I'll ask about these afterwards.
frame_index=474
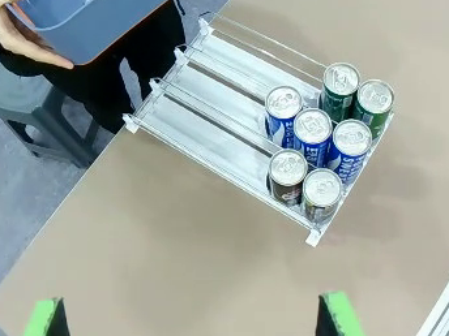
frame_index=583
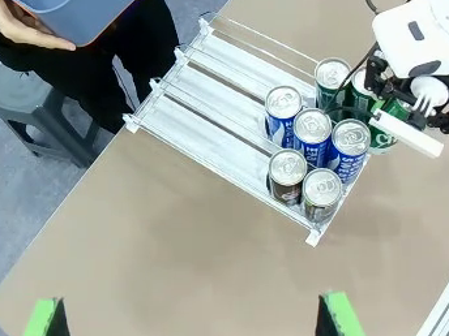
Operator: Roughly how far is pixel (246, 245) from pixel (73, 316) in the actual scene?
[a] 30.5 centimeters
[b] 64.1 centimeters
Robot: [a] 30.5 centimeters
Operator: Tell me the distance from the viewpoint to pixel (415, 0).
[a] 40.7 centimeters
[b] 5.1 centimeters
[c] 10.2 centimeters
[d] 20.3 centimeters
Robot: [a] 40.7 centimeters
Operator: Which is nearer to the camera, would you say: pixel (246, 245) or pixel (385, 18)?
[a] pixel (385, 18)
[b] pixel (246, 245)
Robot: [a] pixel (385, 18)
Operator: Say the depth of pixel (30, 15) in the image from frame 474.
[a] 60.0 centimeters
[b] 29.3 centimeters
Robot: [a] 60.0 centimeters
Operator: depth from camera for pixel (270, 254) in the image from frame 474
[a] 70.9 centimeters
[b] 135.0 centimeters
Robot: [a] 70.9 centimeters
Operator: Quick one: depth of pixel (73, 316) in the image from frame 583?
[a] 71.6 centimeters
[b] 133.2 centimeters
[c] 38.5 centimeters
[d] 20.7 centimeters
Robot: [a] 71.6 centimeters
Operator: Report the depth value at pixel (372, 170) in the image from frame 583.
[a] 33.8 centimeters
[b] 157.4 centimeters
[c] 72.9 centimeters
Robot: [c] 72.9 centimeters
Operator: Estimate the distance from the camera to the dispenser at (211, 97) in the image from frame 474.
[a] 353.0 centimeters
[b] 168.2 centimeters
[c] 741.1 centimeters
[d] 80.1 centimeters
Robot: [d] 80.1 centimeters
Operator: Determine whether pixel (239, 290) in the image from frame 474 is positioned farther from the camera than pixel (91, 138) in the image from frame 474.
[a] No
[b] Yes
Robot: [a] No
